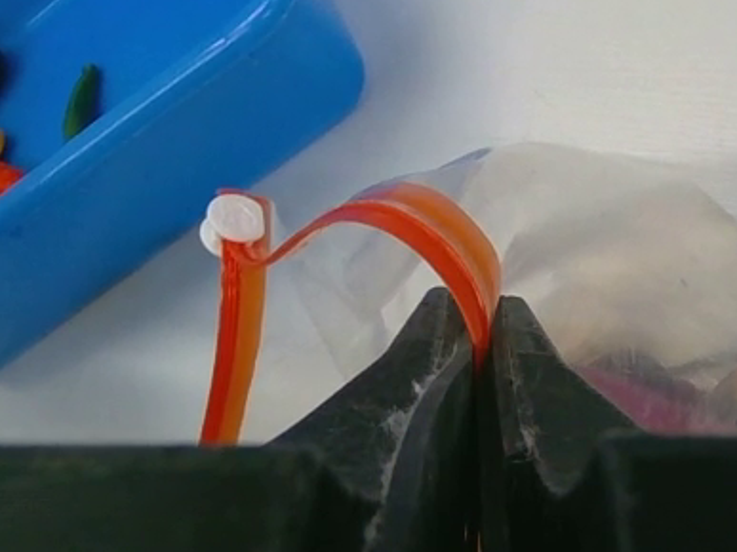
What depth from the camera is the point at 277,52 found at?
38.7 cm

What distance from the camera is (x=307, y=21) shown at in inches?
15.32

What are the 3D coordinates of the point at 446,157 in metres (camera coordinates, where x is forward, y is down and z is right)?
(0.432, -0.063, 0.042)

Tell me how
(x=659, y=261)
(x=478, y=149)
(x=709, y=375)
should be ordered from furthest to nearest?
(x=478, y=149), (x=659, y=261), (x=709, y=375)

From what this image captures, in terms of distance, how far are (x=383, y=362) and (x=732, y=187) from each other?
11.60 inches

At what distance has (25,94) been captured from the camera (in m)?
0.62

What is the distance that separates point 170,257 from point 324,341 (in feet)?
0.41

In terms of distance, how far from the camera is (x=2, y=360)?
0.55 metres

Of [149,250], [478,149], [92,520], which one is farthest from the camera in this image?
[149,250]

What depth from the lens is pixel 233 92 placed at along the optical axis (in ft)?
1.30

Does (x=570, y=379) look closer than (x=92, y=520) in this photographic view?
No

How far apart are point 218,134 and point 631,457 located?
0.41 metres

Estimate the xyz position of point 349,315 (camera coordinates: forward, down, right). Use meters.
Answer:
(0.443, 0.020, -0.008)

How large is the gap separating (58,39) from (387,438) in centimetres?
61.0

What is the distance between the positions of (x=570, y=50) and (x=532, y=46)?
22mm

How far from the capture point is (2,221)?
0.40 meters

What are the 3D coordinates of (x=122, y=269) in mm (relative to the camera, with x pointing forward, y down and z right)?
(513, -5, -142)

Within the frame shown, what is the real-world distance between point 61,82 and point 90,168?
0.805 feet

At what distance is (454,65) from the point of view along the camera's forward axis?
1.454ft

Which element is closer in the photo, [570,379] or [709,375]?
[570,379]

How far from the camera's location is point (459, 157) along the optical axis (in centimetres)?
42.7

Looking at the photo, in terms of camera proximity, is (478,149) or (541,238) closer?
(541,238)

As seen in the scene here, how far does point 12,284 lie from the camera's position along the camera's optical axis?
0.47 m
